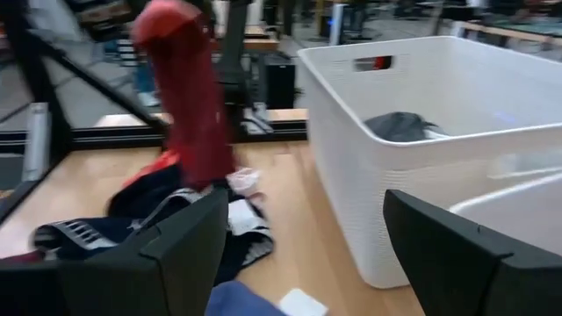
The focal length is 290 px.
In its own camera frame, must the tool tip rise or drop to point straight at the garment located at (x=233, y=299)?
down

gripper has to go right for the garment located at (x=233, y=299)?
no

Teleop check — nudging the hand 0.06 meters forward, would it still be short of the garment located at (x=233, y=299)?
yes

